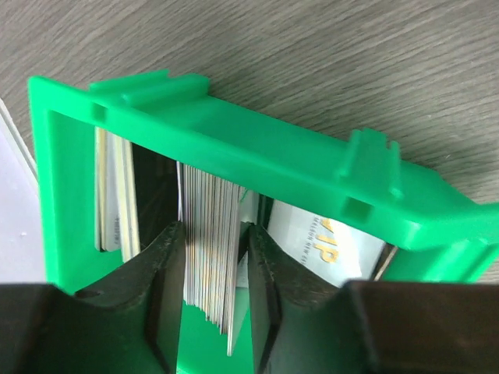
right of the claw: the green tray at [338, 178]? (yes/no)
Yes
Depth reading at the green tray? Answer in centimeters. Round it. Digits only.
9
